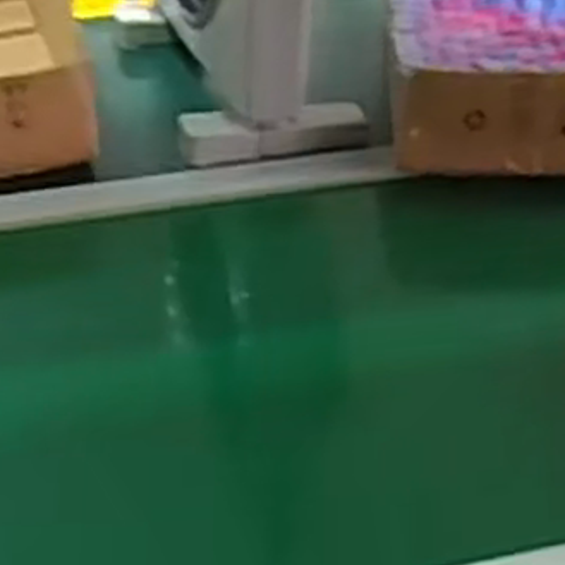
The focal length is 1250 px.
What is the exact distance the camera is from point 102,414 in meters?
1.184

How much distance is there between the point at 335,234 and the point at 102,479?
0.340 m

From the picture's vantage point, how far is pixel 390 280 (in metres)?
1.022

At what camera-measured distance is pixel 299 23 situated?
89.3 cm

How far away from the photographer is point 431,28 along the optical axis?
97.3cm

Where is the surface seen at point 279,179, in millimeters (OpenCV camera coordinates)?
(-3, -77, 947)

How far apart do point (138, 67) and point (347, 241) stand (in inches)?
11.23

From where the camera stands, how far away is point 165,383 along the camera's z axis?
1167 millimetres

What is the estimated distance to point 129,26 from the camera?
1.160m

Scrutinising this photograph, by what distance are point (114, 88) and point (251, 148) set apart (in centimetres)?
28.3

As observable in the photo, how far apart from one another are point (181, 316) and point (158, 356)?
0.150ft

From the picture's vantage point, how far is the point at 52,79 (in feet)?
2.929

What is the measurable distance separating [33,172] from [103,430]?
0.342 metres

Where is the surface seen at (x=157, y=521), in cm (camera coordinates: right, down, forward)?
(-11.6, 22.2, 115.5)

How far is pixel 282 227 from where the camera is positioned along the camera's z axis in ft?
3.430

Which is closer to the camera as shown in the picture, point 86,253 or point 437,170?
point 437,170

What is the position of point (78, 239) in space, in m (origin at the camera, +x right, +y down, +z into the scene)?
(-0.194, -0.040, 1.189)

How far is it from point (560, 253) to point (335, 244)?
0.612 feet

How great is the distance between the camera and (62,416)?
1.192 metres

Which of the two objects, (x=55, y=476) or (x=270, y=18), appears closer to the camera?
(x=270, y=18)

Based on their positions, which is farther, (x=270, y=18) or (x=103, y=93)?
(x=103, y=93)
